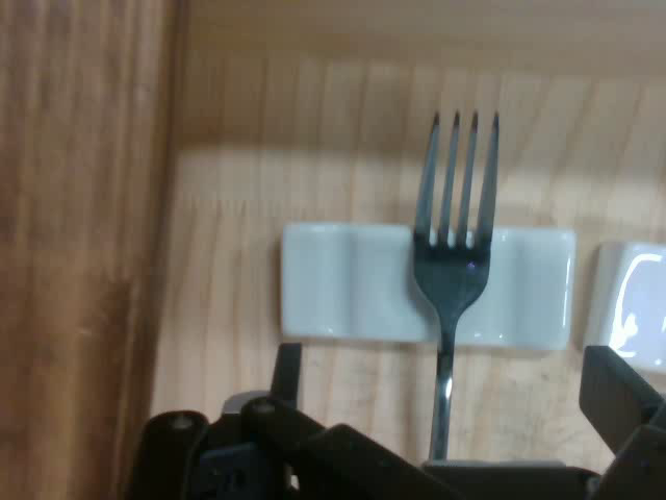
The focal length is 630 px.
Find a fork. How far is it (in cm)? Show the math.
Pixel: (450, 271)
Endpoints: (417, 282), (483, 288)
Size in the image = √((483 − 417)² + (288 − 282)²) = 66 px
True size ≈ 2.4 cm
Distance from the camera = focal length × true size ÷ size in the image = 630 × 2.4 ÷ 66 = 22.9 cm
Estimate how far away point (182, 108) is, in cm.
26.2
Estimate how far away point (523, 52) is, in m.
0.24
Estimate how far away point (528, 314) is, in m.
0.24
